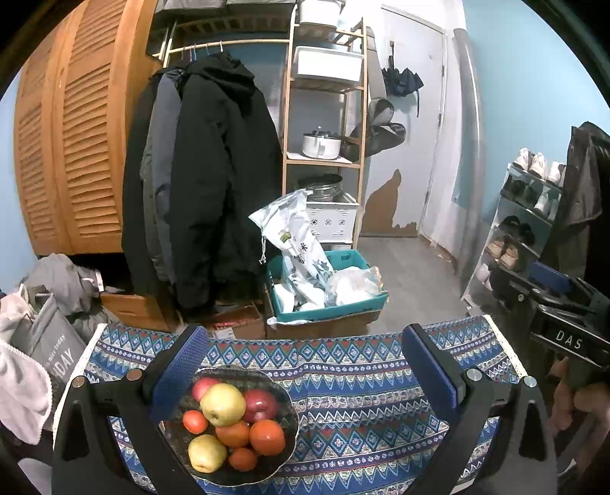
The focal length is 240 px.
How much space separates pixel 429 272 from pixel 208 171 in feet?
4.941

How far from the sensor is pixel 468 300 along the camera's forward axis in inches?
46.35

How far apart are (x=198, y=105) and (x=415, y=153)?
1.634 m

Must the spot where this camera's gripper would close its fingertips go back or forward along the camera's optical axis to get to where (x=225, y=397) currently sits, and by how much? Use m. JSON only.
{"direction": "forward", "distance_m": 0.156}

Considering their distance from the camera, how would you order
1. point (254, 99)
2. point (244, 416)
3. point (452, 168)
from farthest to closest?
point (452, 168), point (254, 99), point (244, 416)

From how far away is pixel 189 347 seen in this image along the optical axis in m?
0.091

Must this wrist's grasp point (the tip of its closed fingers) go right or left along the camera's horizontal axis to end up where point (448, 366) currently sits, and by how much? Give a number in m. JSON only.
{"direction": "right", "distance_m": 0.056}

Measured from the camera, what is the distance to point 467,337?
0.508 metres

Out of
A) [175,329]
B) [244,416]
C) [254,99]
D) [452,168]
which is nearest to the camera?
[244,416]

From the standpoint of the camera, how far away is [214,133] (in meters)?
0.520

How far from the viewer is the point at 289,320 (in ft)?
2.049

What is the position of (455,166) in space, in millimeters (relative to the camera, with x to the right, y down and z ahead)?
(1179, -701, 1431)

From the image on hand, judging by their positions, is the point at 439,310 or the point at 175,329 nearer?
the point at 175,329

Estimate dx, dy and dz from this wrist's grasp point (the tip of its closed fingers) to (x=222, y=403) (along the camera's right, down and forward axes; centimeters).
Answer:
(-11.6, 17.8, 14.6)

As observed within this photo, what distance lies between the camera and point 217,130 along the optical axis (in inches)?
20.75

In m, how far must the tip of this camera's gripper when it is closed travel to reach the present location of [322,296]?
0.586

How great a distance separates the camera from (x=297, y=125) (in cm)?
95.6

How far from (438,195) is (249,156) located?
1.672 meters

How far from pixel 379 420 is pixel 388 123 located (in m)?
0.973

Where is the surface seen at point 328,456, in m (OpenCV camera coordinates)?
(0.041, 0.324, 0.273)

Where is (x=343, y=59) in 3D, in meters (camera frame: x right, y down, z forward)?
(0.132, -0.648, 0.554)

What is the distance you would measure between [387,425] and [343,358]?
0.181 metres

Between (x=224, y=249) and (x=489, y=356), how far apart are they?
850 millimetres

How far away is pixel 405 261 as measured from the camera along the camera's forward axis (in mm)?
1586

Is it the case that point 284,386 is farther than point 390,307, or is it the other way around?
point 390,307

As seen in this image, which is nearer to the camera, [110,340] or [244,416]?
[244,416]

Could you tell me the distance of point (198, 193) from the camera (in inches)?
20.79
